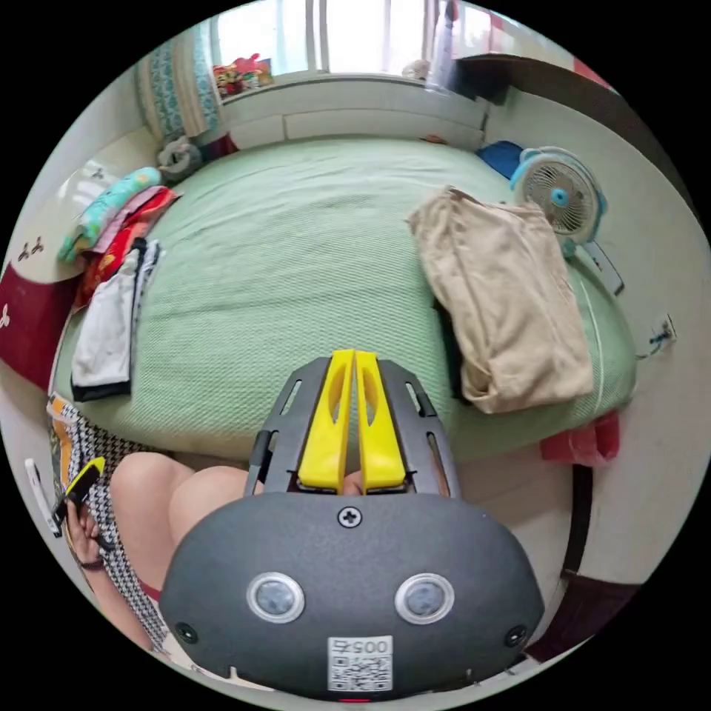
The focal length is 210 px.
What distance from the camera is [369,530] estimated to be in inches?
1.62

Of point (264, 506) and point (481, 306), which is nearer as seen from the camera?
point (264, 506)

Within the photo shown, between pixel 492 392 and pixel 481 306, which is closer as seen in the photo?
pixel 492 392

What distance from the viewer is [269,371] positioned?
277 mm

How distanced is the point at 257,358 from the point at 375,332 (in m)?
0.18

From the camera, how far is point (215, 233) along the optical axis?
405mm

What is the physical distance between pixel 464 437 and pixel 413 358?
137mm

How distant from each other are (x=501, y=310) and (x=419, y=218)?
20.8cm

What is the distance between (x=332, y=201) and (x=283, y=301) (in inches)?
13.02

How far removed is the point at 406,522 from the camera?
4.2 centimetres

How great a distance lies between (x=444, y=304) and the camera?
237 millimetres

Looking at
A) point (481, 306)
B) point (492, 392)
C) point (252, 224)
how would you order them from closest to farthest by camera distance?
point (492, 392), point (481, 306), point (252, 224)

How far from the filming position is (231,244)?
38.4 centimetres

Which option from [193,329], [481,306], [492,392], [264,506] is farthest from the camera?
[193,329]

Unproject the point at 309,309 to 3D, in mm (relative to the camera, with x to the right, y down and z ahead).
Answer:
(-78, -78, 315)

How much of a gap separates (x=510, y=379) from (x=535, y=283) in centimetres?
16.6

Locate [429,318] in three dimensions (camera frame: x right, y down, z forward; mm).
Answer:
(110, -63, 307)

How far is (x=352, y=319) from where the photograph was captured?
305 mm

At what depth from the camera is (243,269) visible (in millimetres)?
356

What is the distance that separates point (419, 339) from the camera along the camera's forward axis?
0.961ft

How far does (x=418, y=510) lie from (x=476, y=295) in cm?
24.7

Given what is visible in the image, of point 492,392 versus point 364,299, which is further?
point 364,299

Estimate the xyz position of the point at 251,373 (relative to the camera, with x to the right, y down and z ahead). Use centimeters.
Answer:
(-15.5, 2.0, 27.5)
